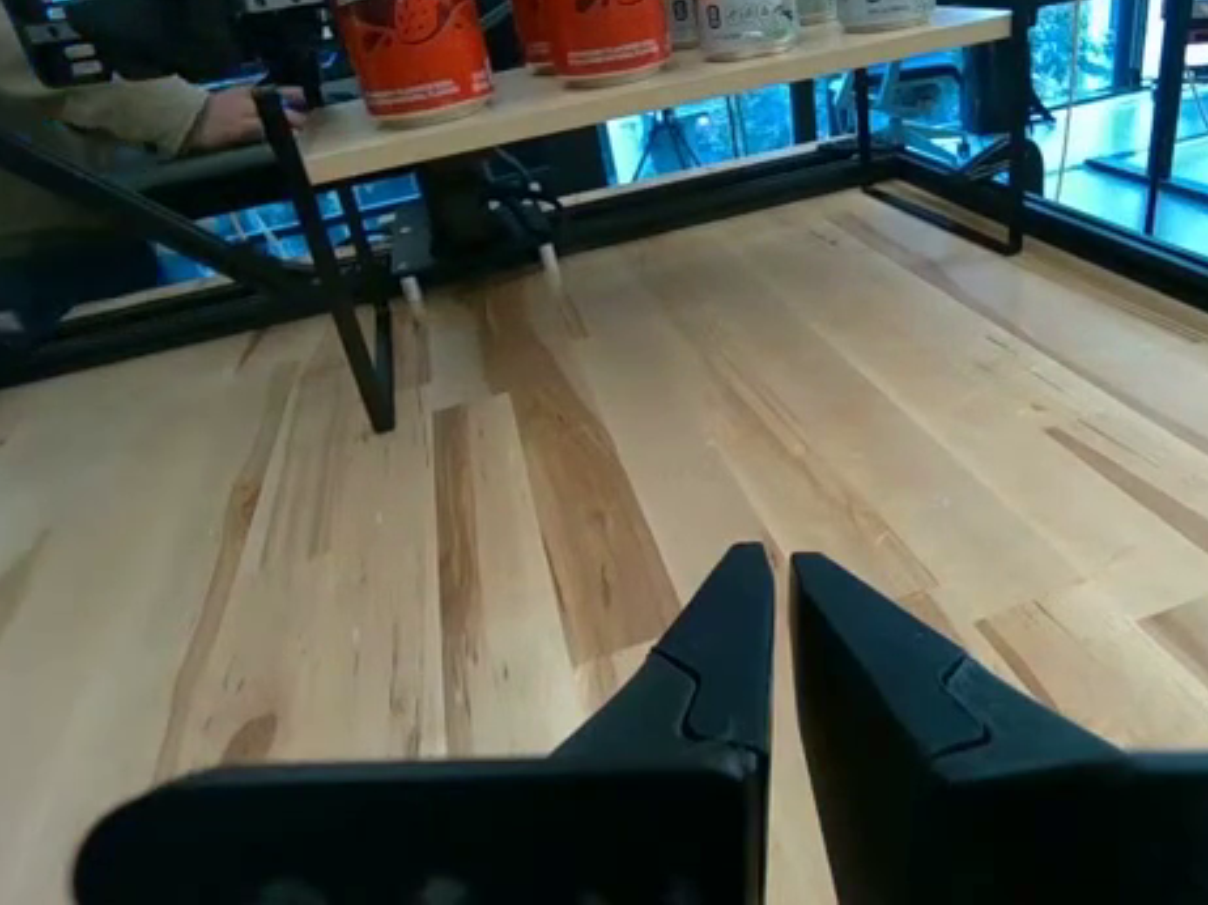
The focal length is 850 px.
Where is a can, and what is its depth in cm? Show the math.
Position in the image: (406, 17)
Edges: (347, 52), (477, 21)
Size in pixels = √((477 − 347)² + (52 − 21)²) = 134 px
True size ≈ 6.4 cm
Depth = focal length × true size ÷ size in pixels = 850 × 6.4 ÷ 134 = 40.6 cm
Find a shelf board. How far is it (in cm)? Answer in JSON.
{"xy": [354, 147], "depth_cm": 40.0}
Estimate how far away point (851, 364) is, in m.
0.457
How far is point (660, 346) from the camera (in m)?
0.510
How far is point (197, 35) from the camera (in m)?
0.447
